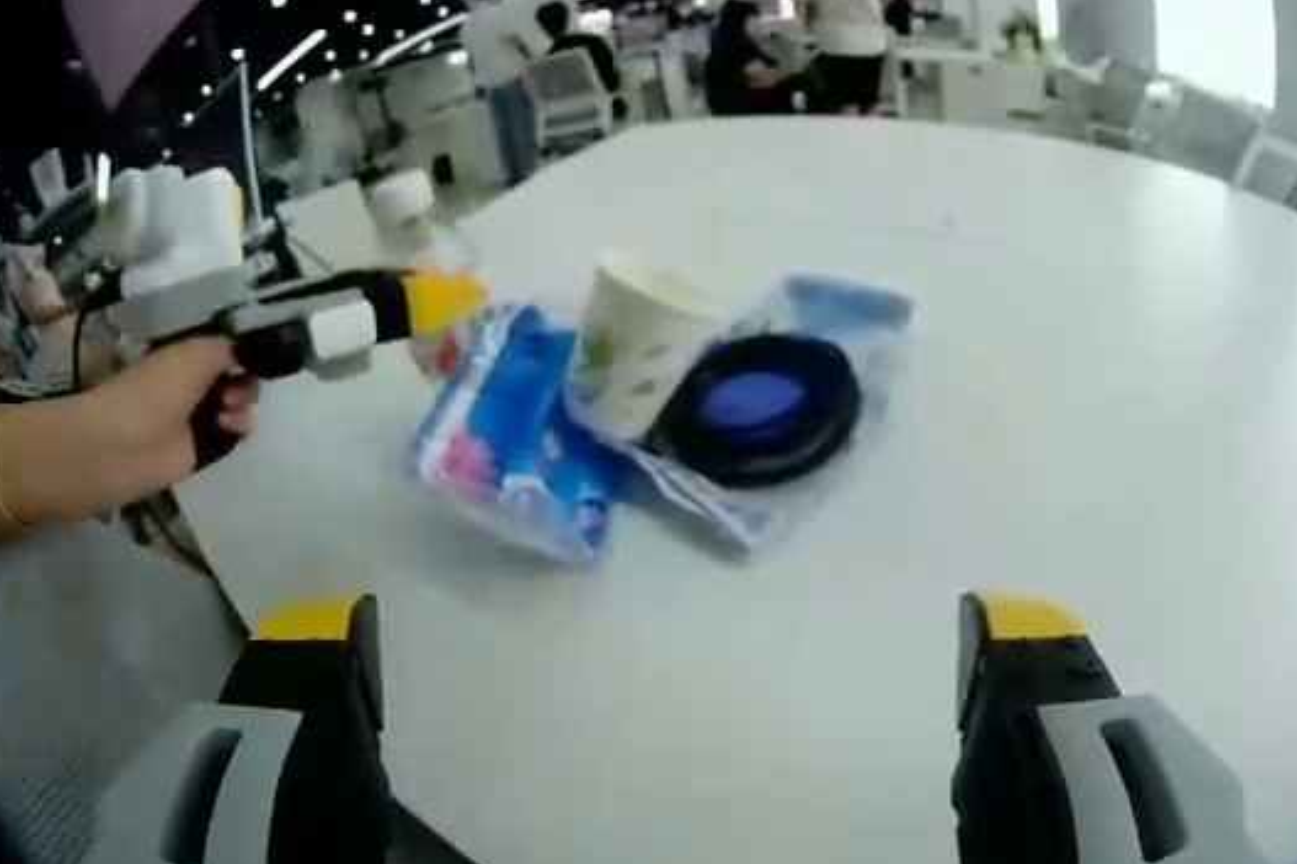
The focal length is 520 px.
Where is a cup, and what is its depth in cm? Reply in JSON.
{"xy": [641, 345], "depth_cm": 24.2}
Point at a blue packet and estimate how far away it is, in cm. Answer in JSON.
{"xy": [510, 439], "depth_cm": 23.7}
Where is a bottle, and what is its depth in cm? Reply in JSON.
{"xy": [407, 208], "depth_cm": 24.2}
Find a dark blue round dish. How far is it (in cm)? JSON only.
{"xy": [764, 407], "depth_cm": 28.6}
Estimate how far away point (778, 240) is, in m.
0.494
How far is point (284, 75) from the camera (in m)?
3.889
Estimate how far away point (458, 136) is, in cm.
449.7
